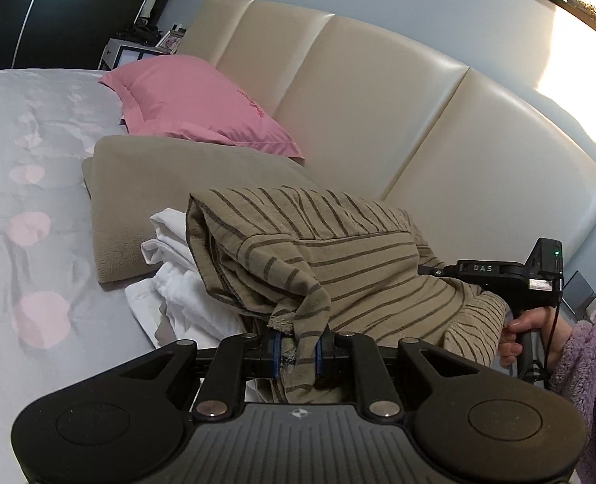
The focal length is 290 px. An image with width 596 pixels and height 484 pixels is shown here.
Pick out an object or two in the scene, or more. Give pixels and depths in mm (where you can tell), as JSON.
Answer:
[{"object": "striped shirt", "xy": [337, 262], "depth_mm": 164}, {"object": "bed", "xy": [42, 234]}]

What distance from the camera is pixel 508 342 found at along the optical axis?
0.874 ft

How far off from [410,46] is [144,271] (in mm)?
708

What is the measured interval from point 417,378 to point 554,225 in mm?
616

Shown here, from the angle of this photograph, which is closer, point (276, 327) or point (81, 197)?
point (276, 327)

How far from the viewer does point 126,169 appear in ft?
0.994

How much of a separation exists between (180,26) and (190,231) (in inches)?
67.61

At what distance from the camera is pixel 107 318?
221mm

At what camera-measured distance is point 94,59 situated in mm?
1203

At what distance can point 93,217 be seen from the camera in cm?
24.9

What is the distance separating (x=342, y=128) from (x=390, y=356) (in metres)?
0.670

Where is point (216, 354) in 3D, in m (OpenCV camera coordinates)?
(-0.025, 0.035, 0.084)

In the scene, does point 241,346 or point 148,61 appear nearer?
point 241,346

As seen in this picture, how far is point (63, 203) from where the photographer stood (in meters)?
0.291

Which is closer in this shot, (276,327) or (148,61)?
(276,327)

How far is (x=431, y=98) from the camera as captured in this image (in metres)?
0.540

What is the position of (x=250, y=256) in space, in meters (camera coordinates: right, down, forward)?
(-0.020, 0.006, 0.122)

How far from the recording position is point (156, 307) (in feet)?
0.751
